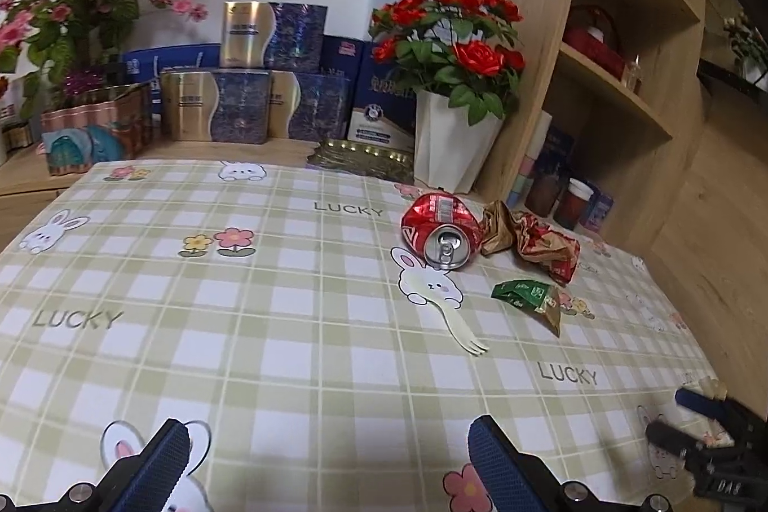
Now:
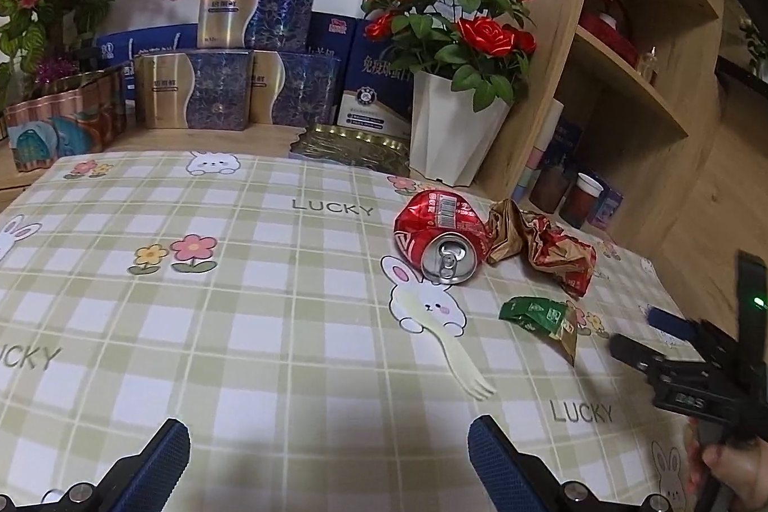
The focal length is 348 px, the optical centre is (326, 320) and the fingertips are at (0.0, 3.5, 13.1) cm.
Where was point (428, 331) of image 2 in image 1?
[431, 303]
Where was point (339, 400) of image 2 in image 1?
[360, 349]
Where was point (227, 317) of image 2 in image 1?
[268, 288]
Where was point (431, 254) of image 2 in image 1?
[432, 243]
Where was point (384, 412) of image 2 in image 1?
[397, 359]
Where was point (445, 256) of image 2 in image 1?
[444, 245]
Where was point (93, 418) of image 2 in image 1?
[156, 363]
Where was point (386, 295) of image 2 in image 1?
[396, 276]
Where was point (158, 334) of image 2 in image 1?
[210, 301]
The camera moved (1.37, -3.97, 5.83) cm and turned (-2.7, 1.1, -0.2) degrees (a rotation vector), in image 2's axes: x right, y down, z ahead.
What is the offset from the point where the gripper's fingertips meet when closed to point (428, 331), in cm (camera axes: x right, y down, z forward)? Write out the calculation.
In image 1: (431, 303)
Lens distortion: small
Without the rotation = (431, 303) rotated by (2.7, -1.1, 0.2) degrees = (424, 287)
Parallax in y = 287 - 331 = -44 px
Pixels from centre = 287 - 320 = -33 px
Depth = (focal length * move down - pixels from centre * move ahead) / parallax = (348 * (-3.97) - (-33) * 5.83) / (-44) = (-1381.56 - (-192.39)) / (-44) = -1189.17 / (-44) = 27.0 cm
Right of the camera ~ 8.1 cm
Down from the camera ~ 0.9 cm
From the fingertips = (right, down, depth) - fingertips = (8.1, 0.9, 27.0) - (0.0, 3.5, 13.1) = (8.1, -2.6, 13.9) cm
Between the fingers? no
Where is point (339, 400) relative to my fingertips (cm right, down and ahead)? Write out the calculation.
In image 1: (360, 349)
Lens distortion: small
Without the rotation = (360, 349) rotated by (2.7, -1.1, 0.2) degrees = (353, 333)
Parallax in y = 333 - 400 = -67 px
Pixels from centre = 333 - 320 = 13 px
Depth = (focal length * move down - pixels from centre * move ahead) / parallax = (348 * (-3.97) - 13 * 5.83) / (-67) = (-1381.56 - 75.79) / (-67) = -1457.35 / (-67) = 21.8 cm
Right of the camera = (x - centre x) * depth / focal length = (339 - 326) * 21.8 / 348 = 0.8 cm
Down from the camera = (y - centre y) * depth / focal length = (400 - 320) * 21.8 / 348 = 5.0 cm
From the fingertips = (right, down, depth) - fingertips = (0.8, 5.0, 21.8) - (0.0, 3.5, 13.1) = (0.8, 1.5, 8.7) cm
Between the fingers? no
